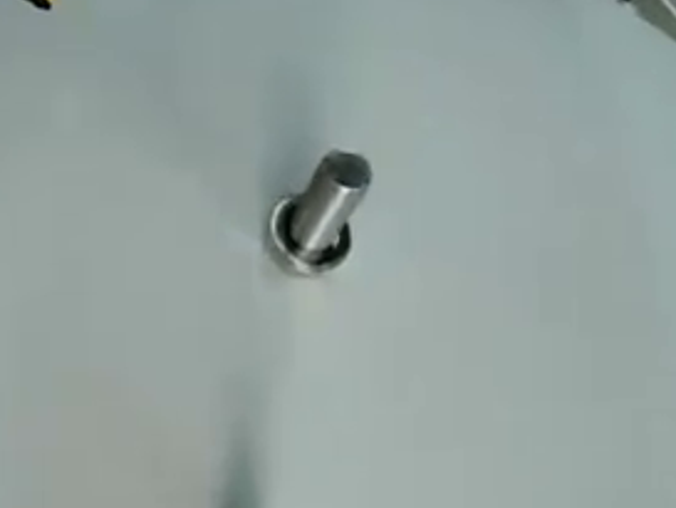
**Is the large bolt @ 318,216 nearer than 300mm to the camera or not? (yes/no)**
Yes

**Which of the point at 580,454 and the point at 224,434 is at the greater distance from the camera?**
The point at 580,454

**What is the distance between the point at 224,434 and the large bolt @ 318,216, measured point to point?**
94mm

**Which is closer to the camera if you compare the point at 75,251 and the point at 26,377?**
The point at 26,377

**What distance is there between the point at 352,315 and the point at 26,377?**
144mm

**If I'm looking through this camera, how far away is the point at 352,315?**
236mm

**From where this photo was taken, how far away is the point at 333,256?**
226mm

